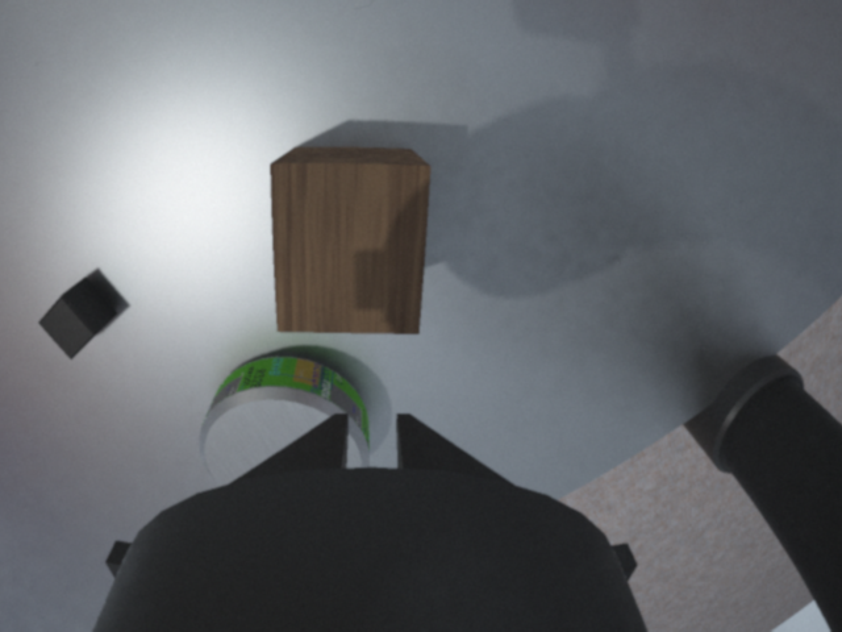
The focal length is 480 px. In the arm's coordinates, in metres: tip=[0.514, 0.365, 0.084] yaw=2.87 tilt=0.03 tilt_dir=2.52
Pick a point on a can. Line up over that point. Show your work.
Can: pixel (276, 414)
Going straight down, the gripper lands at: (369, 329)
Error right in the image ≈ -0.041 m
Error up in the image ≈ -0.053 m
Image right, in the arm's axes = (cos(yaw), sin(yaw)) = (cos(2.87), sin(2.87)) = (-0.963, 0.268)
Image up, in the arm's axes = (-sin(yaw), cos(yaw)) = (-0.268, -0.963)
Move = error right × image right + error up × image up = -0.041 × (-0.963, 0.268) + (-0.053) × (-0.268, -0.963) = (0.054, 0.040) m
Target = tip + move = (0.514, 0.365) + (0.054, 0.040) = (0.568, 0.405) m
Length of the move = √(0.054² + 0.040²) = 0.067 m
Lined up before moving (within 0.02 m)? 0.067 ≥ 0.02, so no
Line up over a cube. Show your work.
Cube: pixel (76, 317)
Going straight down, the gripper lands at: (369, 329)
Error right in the image ≈ -0.137 m
Error up in the image ≈ -0.009 m, after correcting for the viewing angle (in raw pixels, the point is above the landing spot)
Image right, in the arm's axes = (cos(yaw), sin(yaw)) = (cos(2.87), sin(2.87)) = (-0.963, 0.268)
Image up, in the arm's axes = (-sin(yaw), cos(yaw)) = (-0.268, -0.963)
Move = error right × image right + error up × image up = -0.137 × (-0.963, 0.268) + (-0.009) × (-0.268, -0.963) = (0.134, -0.028) m
Target = tip + move = (0.514, 0.365) + (0.134, -0.028) = (0.648, 0.337) m
Length of the move = √(0.134² + (-0.028)²) = 0.137 m
Lined up before moving (within 0.02 m)? 0.137 ≥ 0.02, so no
